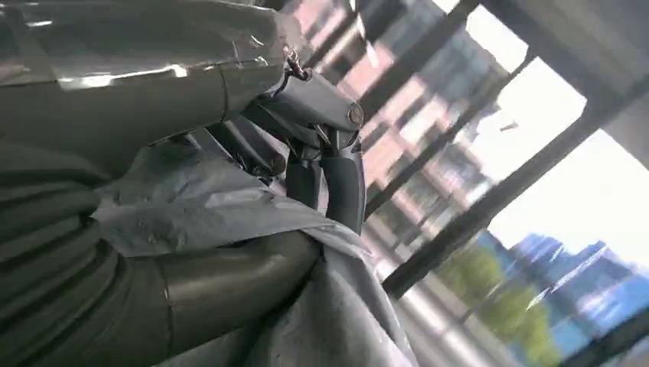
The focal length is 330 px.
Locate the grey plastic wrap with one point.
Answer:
(230, 207)

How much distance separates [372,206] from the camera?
2.126 metres
